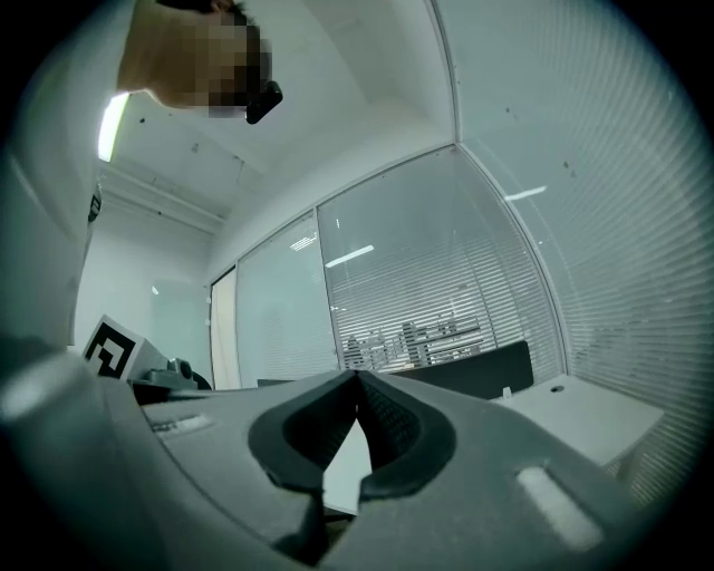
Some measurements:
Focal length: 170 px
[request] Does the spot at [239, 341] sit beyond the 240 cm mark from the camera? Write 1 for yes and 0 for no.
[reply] 0
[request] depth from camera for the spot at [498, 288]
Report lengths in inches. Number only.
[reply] 29.3
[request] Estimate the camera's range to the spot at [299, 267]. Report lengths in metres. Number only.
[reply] 1.367
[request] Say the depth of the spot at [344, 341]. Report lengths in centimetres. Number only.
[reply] 104.9
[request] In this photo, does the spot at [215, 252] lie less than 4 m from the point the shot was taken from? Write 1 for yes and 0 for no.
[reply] 1
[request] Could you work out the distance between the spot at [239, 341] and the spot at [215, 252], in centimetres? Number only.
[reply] 179.3
